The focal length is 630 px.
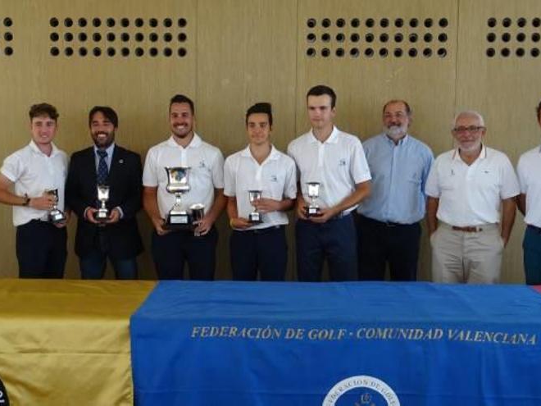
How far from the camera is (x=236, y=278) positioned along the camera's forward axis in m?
4.01

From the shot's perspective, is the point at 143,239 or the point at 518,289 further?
the point at 143,239

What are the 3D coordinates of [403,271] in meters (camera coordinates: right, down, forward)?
(0.89, 0.46, 4.26)

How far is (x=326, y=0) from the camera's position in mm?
4758

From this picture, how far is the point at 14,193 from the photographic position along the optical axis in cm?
395

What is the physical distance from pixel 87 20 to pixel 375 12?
219 cm

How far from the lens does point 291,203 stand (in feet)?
12.9

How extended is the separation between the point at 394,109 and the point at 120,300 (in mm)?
2419

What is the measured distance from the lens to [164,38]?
4.78 m

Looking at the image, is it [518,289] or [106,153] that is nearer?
[518,289]

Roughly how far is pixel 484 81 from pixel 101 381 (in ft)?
12.2

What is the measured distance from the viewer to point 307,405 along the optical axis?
224 centimetres

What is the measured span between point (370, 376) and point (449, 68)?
3.19m

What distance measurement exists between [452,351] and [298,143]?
2095mm

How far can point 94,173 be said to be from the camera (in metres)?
4.03

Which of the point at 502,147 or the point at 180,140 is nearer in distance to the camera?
the point at 180,140

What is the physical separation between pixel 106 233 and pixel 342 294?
6.58 ft

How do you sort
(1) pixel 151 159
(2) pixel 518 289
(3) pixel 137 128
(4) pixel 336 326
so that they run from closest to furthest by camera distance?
(4) pixel 336 326 < (2) pixel 518 289 < (1) pixel 151 159 < (3) pixel 137 128

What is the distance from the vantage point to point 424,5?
4768 mm

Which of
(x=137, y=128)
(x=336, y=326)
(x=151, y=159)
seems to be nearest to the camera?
(x=336, y=326)

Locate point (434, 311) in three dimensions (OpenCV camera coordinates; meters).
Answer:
(0.61, 0.40, 2.37)

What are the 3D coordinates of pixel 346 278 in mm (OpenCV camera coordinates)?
(475, 474, 3977)

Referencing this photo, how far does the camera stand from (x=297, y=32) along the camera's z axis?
4755 mm
